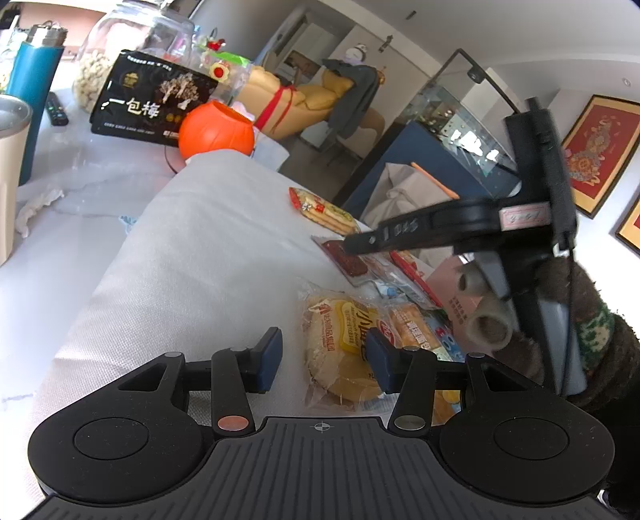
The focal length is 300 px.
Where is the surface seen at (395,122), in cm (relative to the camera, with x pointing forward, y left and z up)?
(205.8, -56.4, 108.5)

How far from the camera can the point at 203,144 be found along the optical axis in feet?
1.54

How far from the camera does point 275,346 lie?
0.12 m

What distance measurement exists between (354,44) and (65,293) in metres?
5.75

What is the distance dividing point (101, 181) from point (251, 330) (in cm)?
35.1

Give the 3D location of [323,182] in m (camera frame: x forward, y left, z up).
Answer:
(2.707, -0.021, 0.756)

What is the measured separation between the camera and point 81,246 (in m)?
0.24

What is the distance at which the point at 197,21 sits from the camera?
6.788 feet

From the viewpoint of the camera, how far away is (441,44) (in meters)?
3.29

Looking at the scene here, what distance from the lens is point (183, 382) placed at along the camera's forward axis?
8.0 cm

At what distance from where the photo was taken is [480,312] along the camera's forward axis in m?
0.17

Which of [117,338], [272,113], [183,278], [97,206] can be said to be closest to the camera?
[117,338]

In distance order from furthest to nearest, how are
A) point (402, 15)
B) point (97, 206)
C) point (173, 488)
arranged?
point (402, 15)
point (97, 206)
point (173, 488)

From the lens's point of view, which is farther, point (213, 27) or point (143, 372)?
point (213, 27)

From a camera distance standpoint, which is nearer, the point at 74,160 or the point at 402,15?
the point at 74,160

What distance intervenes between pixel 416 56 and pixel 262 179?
206.11 inches

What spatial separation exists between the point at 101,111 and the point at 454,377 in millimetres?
609

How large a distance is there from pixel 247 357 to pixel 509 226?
0.15 m

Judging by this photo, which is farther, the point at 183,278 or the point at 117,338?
the point at 183,278

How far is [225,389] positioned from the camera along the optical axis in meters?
0.07

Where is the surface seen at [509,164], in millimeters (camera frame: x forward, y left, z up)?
(1904, -1471, 777)

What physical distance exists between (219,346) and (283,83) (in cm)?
178.6

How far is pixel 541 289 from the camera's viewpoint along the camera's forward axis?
0.481ft
